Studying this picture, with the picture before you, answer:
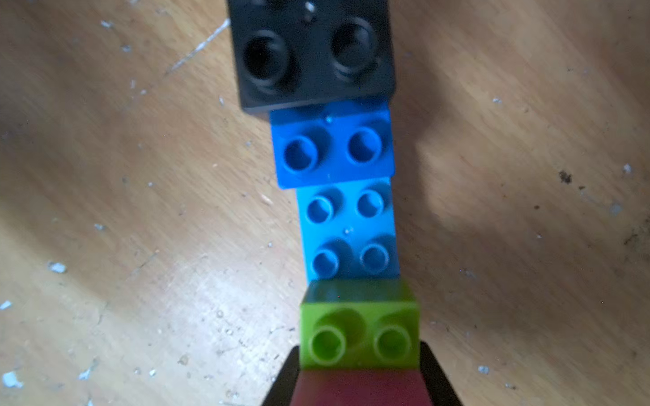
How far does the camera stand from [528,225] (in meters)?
0.11

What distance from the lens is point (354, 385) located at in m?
0.07

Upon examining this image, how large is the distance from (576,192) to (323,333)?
10.5 cm

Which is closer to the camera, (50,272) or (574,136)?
(574,136)

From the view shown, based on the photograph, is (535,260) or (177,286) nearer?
(535,260)

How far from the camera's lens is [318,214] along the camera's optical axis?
0.287ft

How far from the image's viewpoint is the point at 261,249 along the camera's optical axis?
0.407ft

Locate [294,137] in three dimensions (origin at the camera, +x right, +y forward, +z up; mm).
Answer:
(-7, 77, 16)

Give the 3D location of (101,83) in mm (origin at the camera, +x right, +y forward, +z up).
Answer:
(-88, 126, 45)

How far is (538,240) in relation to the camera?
10.9 centimetres

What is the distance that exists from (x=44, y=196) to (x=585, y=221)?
0.21 metres

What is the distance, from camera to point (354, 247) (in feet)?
0.29

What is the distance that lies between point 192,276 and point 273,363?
0.155ft

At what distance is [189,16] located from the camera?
0.388ft

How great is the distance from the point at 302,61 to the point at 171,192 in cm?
8.7

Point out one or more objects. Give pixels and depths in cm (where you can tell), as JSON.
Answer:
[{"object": "green brick", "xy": [358, 332], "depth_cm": 7.2}, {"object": "black square brick", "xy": [307, 17]}, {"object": "long light blue brick", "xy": [349, 230], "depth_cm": 8.7}]

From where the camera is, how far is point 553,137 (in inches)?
4.11
